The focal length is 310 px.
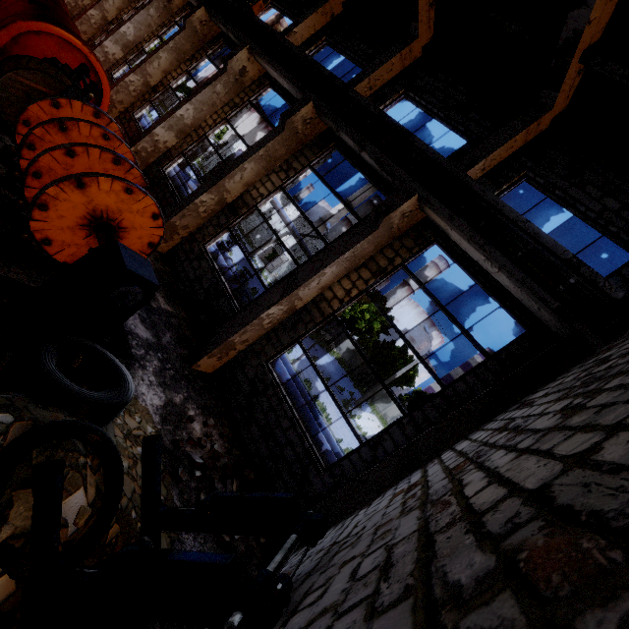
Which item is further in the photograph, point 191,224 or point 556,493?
point 191,224

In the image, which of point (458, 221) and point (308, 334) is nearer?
point (458, 221)

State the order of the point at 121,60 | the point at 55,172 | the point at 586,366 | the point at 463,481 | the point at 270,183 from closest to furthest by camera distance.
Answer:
the point at 463,481, the point at 586,366, the point at 55,172, the point at 270,183, the point at 121,60

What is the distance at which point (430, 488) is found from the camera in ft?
9.57

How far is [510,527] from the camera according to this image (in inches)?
46.6

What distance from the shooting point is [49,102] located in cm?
589

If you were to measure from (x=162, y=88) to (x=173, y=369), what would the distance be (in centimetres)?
1346

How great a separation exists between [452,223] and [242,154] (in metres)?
6.48

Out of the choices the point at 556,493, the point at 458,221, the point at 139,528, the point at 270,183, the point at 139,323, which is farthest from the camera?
the point at 270,183

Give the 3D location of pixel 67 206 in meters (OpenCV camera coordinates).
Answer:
(-3.84, -1.67, 4.89)

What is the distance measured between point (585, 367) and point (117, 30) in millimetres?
22426

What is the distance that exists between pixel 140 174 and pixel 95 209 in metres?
1.24

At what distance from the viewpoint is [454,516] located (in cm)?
173

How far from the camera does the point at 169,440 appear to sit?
18.2ft

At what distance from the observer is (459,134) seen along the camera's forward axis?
329 inches

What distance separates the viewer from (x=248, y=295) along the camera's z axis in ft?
45.6

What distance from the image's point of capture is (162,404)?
5.94 metres

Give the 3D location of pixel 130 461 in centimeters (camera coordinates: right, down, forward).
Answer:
(-252, 201, 429)

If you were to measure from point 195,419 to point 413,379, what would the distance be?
48559 mm

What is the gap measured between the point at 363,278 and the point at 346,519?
4.97 metres

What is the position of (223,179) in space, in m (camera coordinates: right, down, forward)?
(-2.69, -4.00, 9.30)

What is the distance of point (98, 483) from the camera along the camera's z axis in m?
3.31

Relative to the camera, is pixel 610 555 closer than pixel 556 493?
Yes
